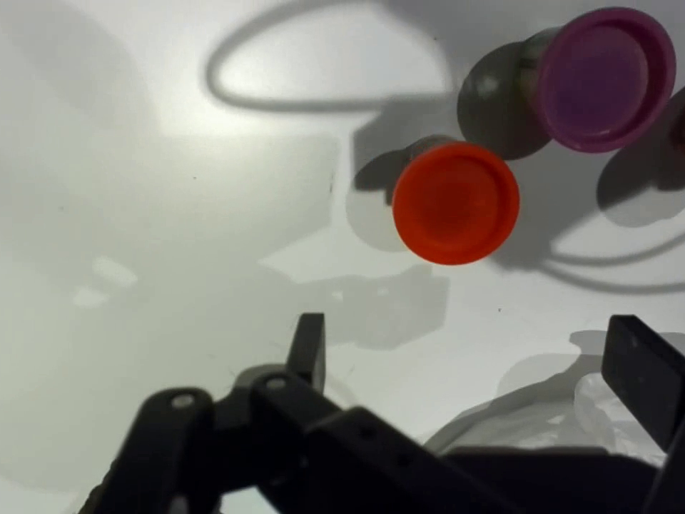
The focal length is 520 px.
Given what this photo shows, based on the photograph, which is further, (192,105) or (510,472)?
(192,105)

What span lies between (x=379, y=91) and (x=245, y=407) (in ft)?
0.57

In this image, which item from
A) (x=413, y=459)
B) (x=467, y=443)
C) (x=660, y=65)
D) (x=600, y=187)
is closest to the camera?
(x=413, y=459)

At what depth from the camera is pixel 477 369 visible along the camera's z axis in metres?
0.31

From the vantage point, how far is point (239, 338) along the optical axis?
0.30m

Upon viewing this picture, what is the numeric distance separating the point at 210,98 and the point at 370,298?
0.427ft

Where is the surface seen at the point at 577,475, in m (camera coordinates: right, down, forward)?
(0.041, 0.038, 0.088)

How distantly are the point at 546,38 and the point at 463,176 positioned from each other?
0.07 meters

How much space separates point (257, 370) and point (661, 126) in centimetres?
25.0

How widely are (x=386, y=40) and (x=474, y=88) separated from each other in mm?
46

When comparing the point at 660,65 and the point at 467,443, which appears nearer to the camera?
the point at 660,65

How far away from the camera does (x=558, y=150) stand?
25.2 centimetres

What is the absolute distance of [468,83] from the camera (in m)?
0.24

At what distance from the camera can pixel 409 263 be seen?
27.9 centimetres

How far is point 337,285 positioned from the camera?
0.28 m

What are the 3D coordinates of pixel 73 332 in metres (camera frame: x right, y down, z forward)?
(-0.151, 0.042, 0.302)

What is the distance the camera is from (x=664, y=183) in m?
0.26

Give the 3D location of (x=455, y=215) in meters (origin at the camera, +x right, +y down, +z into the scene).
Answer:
(0.047, -0.017, 0.215)

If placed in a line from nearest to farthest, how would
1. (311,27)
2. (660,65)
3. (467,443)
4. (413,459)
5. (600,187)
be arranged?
(413,459), (660,65), (311,27), (600,187), (467,443)

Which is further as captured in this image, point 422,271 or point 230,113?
point 422,271

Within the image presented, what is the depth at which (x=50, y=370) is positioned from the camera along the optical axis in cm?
31.3

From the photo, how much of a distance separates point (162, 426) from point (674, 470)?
8.8 centimetres

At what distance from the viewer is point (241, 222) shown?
27.1 centimetres
